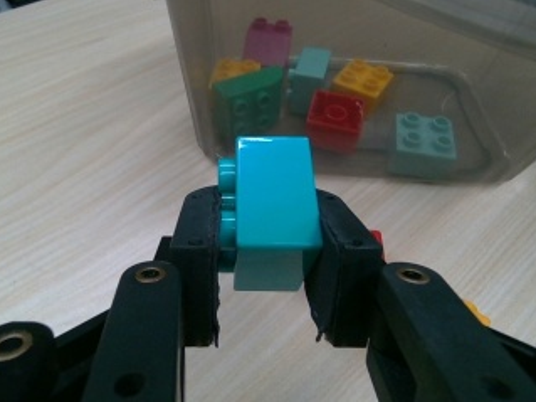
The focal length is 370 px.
If the camera faces along -z, as in OpenGL, which would have the larger z coordinate, the teal plastic brick at [306, 76] or the turquoise plastic building brick at [266, 179]?
the turquoise plastic building brick
Towing the teal plastic brick at [306, 76] and the turquoise plastic building brick at [266, 179] away from the lens together, is the turquoise plastic building brick at [266, 179] the trailing one?
yes
